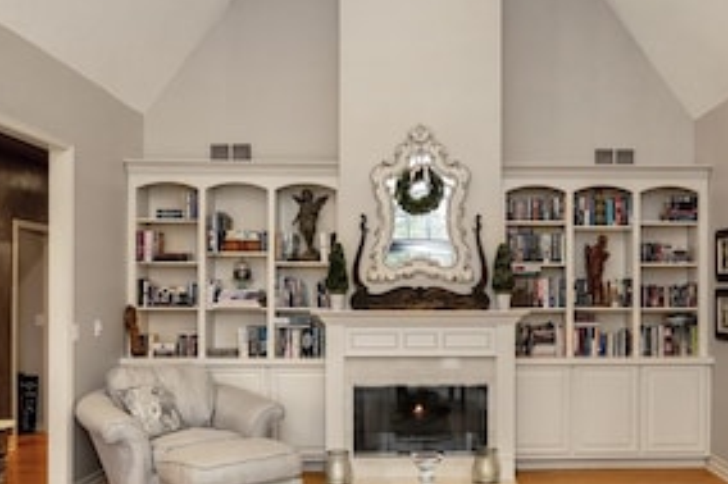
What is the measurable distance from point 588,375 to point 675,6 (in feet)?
9.43

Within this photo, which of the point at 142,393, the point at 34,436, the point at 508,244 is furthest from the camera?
the point at 34,436

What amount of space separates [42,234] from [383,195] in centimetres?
425

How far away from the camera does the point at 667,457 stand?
5.96 meters

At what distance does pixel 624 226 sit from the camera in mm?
6245

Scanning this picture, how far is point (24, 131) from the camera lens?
487 centimetres

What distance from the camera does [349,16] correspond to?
19.9 ft

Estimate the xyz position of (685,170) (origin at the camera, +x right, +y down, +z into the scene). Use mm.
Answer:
(2655, -586, 6158)

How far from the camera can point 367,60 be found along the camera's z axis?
238 inches

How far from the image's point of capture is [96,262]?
587 cm

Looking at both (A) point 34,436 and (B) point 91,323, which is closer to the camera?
(B) point 91,323

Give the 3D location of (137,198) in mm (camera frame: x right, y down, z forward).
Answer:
(-1791, -329, 6543)

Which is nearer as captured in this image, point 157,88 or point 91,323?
point 91,323

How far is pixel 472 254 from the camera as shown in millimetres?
5907

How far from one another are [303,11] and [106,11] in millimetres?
1921

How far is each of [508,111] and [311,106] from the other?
5.51 ft

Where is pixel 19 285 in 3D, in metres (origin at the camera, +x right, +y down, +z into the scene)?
(-3.38, 0.46, 8.14)

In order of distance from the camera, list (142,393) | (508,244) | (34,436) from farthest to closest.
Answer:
1. (34,436)
2. (508,244)
3. (142,393)

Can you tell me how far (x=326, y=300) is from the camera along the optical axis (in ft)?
20.5

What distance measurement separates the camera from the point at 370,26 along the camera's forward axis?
604cm

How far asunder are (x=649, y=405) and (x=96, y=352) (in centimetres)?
427

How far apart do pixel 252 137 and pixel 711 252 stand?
12.9 ft
